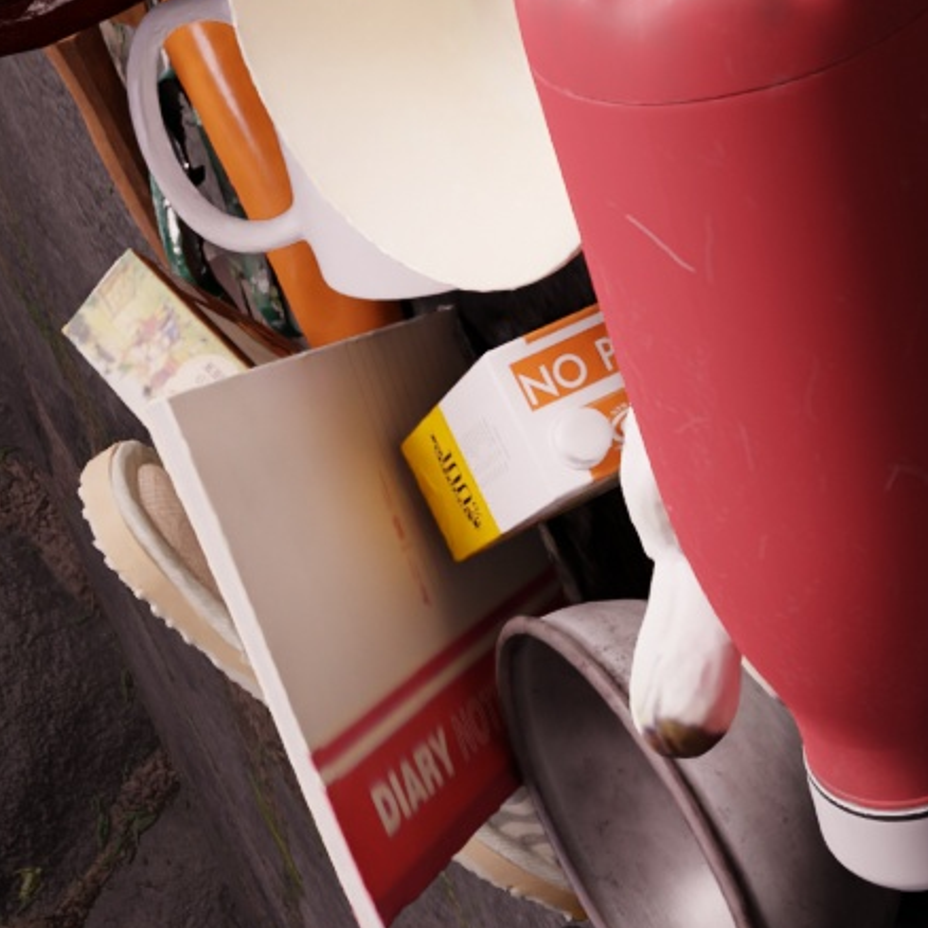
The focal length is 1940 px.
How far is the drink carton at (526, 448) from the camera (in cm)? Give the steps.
Edges: (414, 479), (622, 379)
True size ~ 6.4 cm
Size in the image = sqrt((622 - 414)**2 + (479 - 379)**2) = 231 px
Depth = focal length * true size / size in the image = 1940 * 6.4 / 231 = 53.7 cm
